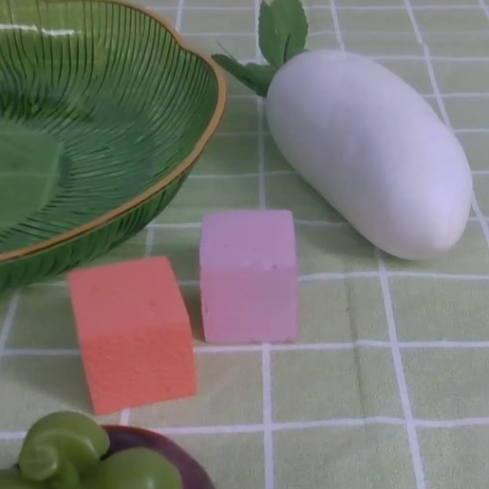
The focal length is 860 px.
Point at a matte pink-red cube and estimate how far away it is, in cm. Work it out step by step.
Pixel: (246, 247)
Edges: (249, 211), (249, 343)
Apparent size = 343 - 211 = 132 px
True size ≈ 4.8 cm
Distance from the camera = focal length * true size / apparent size = 860 * 4.8 / 132 = 31.3 cm
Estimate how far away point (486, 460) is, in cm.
27.7
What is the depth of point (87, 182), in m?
0.388
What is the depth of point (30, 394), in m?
0.296
